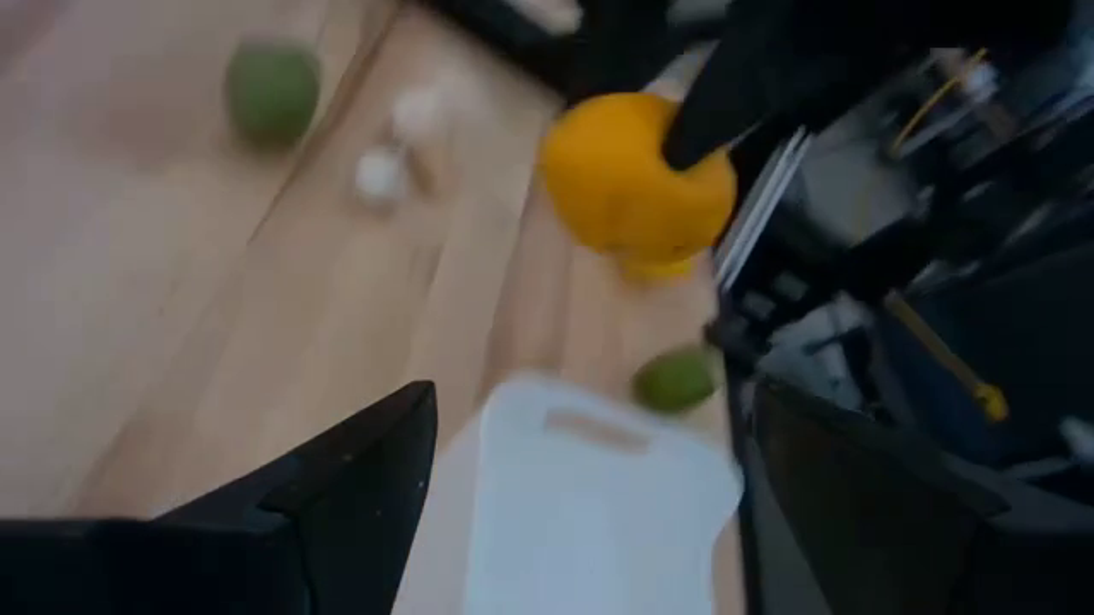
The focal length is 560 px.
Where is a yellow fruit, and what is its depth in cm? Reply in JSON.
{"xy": [643, 212], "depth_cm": 17.1}
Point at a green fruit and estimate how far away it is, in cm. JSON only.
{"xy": [270, 82], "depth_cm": 27.5}
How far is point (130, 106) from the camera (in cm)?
26.5
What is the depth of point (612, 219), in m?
0.174
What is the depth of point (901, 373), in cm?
169.5
